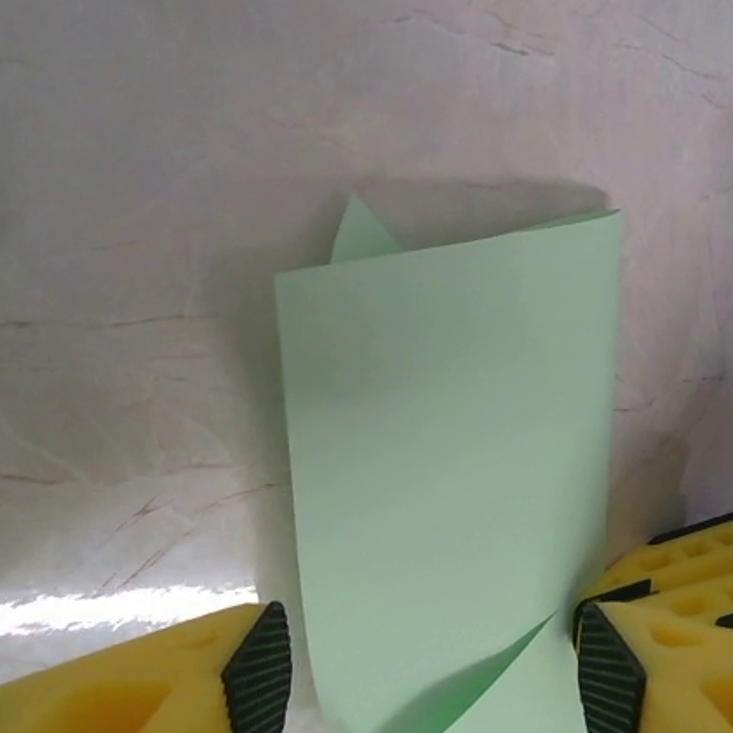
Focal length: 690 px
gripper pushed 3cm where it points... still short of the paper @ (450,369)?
yep

